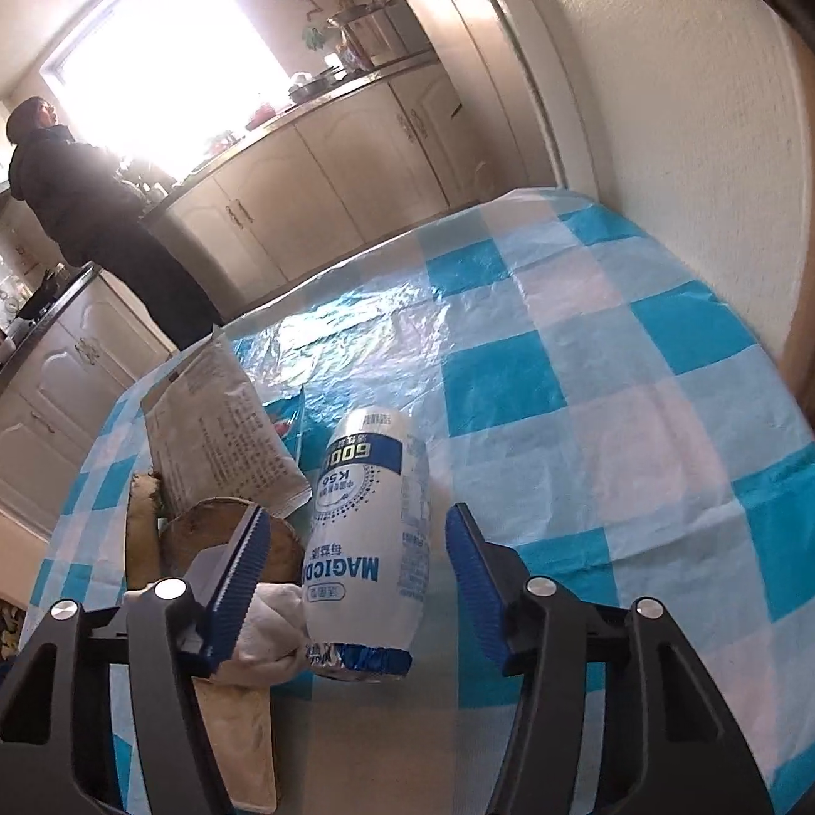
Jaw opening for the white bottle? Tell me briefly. Something like 1.5 in.
